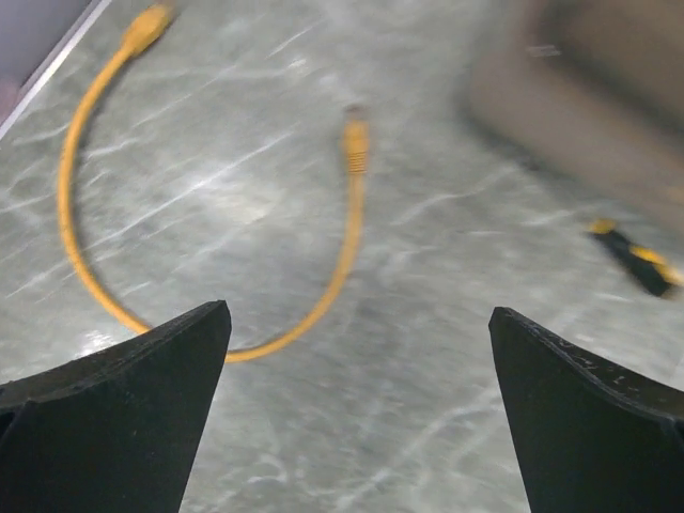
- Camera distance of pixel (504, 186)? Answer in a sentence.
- The estimated depth of pixel (504, 186) from the camera is 13.2 inches.
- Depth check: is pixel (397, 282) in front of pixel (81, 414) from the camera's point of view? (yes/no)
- no
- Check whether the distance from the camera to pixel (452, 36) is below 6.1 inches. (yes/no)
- no
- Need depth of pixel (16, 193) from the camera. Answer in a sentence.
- Pixel (16, 193) appears at a camera distance of 11.4 inches.
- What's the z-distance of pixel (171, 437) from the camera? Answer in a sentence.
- The z-distance from the camera to pixel (171, 437) is 4.4 inches.
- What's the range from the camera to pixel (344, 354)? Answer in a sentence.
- Looking through the camera, pixel (344, 354) is about 12.6 inches away.
